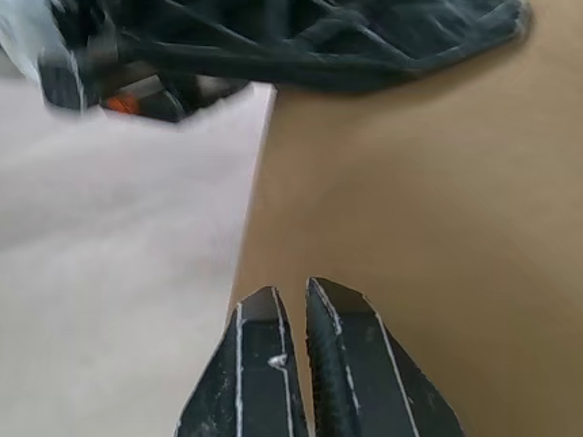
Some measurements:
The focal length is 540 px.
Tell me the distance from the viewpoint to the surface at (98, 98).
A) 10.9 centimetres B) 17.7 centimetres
A) 10.9 centimetres

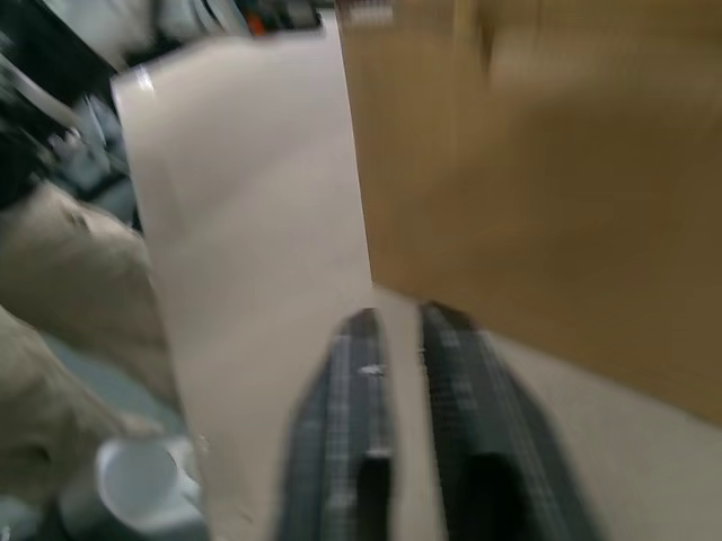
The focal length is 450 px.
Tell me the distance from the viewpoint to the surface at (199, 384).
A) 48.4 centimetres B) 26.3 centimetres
B) 26.3 centimetres

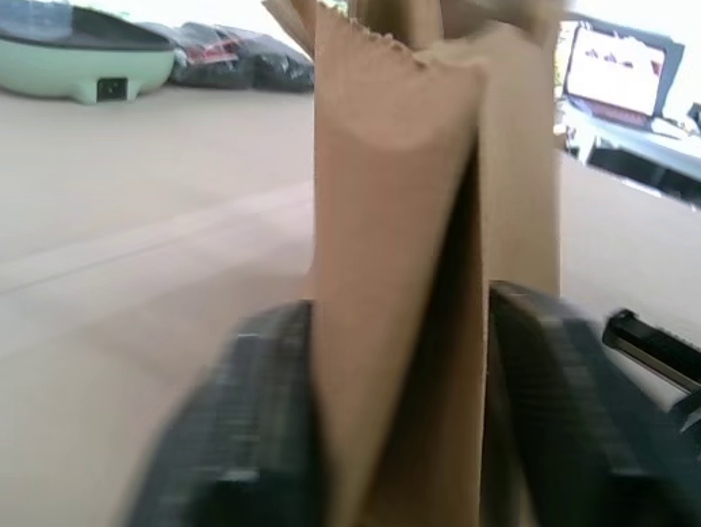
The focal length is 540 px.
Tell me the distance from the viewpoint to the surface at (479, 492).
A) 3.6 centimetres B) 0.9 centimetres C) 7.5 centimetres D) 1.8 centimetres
C) 7.5 centimetres

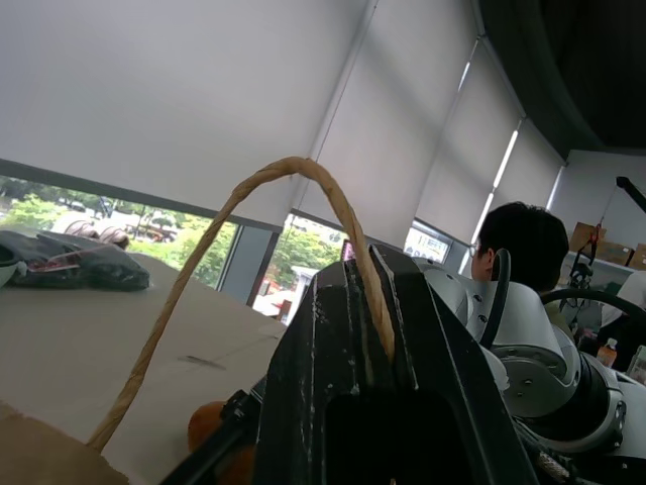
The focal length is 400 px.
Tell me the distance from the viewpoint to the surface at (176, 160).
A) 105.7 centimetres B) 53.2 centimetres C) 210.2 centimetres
A) 105.7 centimetres

